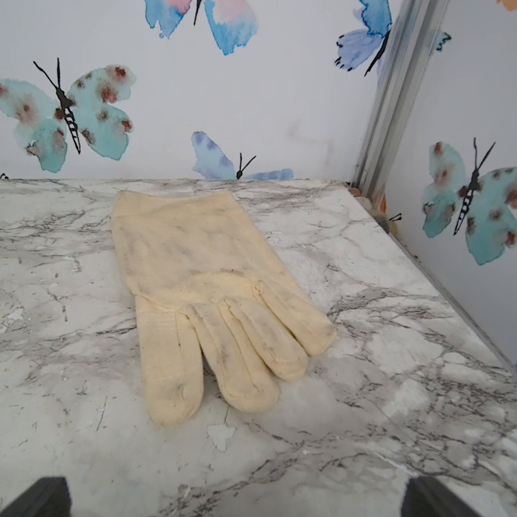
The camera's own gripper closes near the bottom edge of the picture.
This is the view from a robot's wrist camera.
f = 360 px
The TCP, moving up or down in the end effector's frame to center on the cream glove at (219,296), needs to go 30 millimetres down.
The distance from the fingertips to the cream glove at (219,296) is 175 millimetres.
